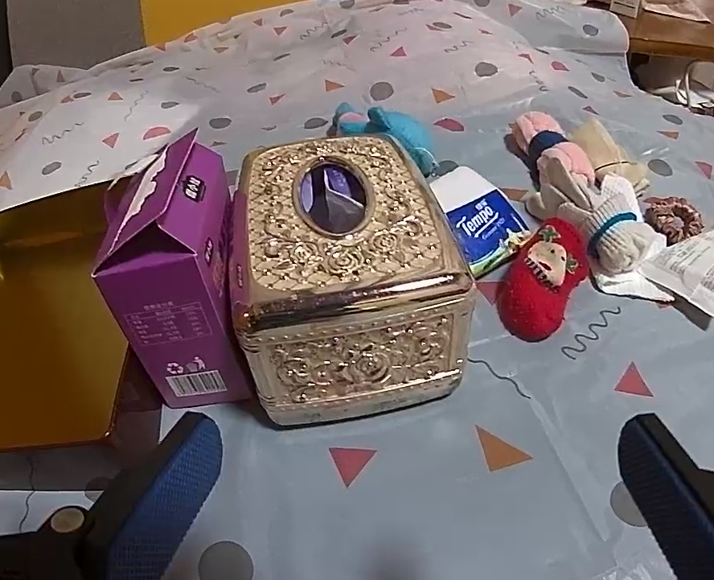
Compute the norm of the vector from point <586, 475> to point <543, 316>. [cm] Answer in a sentence.
Answer: It's about 11.2 cm.
Estimate the camera's range to point <276, 210>. [cm] Tell me briefly.
Answer: Roughly 27.0 cm.
How far does the camera sit from point <280, 417>, in cm? Answer in a sentence.
Answer: The camera is 27.5 cm from point <280, 417>.
Guess how far point <353, 25> is from the lens. [cm] Tell me briefly.
Answer: Depth: 75.2 cm.
How far away does point <543, 316> sit from the point where this was shot, in cm? Tell me briefly.
Answer: Roughly 31.3 cm from the viewpoint.
Can you measure point <353, 25> to point <276, 210>, in cm? Tell me briefly.
Answer: roughly 62.9 cm
I need to know: is point <560, 492> over 44 cm from the camera? Return a boolean.
Answer: false
Does point <390, 51> appear deeper in the image than point <586, 475>? Return a boolean.
Answer: true
